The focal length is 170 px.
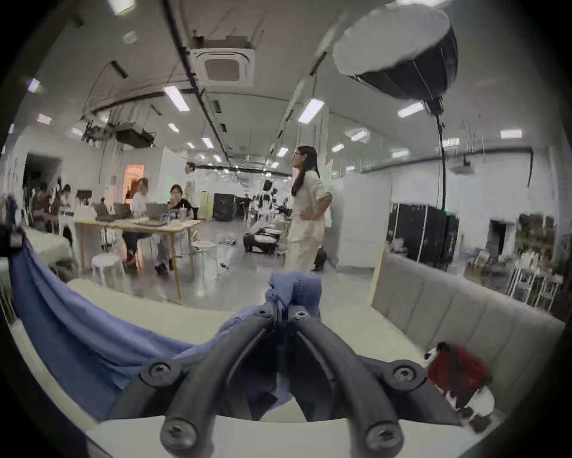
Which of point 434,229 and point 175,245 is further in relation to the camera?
point 434,229

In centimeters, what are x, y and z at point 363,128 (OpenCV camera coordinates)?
(319.4, -418.8, 578.9)

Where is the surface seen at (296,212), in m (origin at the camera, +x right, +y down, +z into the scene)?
(0.084, -0.140, 1.410)

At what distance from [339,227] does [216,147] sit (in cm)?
656.4

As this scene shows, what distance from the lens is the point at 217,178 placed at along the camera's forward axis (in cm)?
706.7

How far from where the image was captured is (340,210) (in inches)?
115.71

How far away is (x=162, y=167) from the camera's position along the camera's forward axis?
492.5 cm

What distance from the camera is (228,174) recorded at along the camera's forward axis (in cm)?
717.2

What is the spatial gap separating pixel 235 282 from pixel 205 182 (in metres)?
6.310

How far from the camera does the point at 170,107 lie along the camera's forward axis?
420.4 centimetres

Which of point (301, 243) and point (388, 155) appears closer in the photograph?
point (301, 243)

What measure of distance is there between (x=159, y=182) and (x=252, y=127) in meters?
4.264

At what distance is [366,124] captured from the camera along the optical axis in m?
5.529

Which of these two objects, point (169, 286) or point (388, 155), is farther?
point (388, 155)

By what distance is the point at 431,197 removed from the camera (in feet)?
14.833

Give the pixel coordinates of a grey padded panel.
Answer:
[463, 313]

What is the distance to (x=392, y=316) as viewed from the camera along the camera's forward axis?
70.3cm

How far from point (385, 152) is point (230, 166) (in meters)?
7.107

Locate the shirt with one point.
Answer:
[93, 338]
